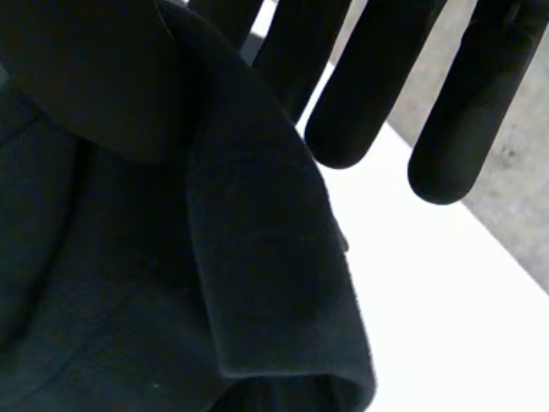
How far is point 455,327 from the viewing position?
0.465 meters

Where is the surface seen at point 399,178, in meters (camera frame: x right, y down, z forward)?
(0.129, -0.029, 0.592)

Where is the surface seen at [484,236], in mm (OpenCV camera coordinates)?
(230, 33, 630)

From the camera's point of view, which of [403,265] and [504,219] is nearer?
[403,265]

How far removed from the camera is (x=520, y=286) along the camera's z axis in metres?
0.598

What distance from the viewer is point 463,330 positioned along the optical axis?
1.535 feet

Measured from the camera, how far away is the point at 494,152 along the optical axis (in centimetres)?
63.5

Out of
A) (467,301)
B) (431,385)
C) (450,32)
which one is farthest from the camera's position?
(450,32)

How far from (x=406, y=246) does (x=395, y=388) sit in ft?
0.524

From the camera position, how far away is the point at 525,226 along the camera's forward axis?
634 mm

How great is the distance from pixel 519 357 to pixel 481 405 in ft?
0.329

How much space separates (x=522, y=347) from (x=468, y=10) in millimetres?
353

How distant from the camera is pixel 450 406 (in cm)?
39.1

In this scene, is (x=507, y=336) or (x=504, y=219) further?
(x=504, y=219)

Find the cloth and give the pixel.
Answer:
[96,318]

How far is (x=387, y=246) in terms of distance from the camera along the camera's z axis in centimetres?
48.3

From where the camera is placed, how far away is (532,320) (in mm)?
561

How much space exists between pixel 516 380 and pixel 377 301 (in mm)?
145
